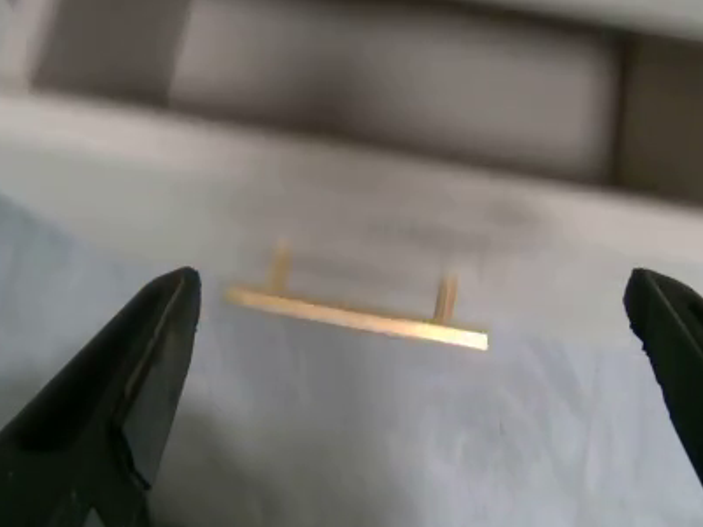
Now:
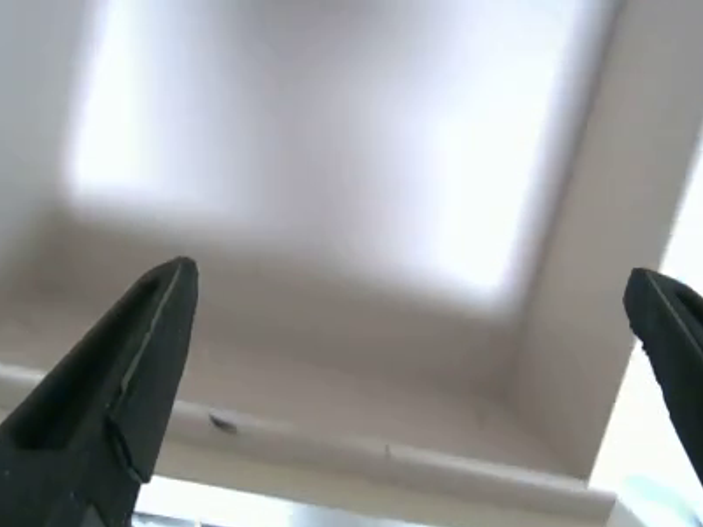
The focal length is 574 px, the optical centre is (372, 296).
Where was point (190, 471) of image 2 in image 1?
out of view
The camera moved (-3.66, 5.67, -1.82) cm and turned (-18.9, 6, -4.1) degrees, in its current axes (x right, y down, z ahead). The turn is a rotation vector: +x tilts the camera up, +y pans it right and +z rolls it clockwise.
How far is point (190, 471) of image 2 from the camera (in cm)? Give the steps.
Match in image 1: out of view, so can't triangulate
Estimated depth: about 22.0 cm
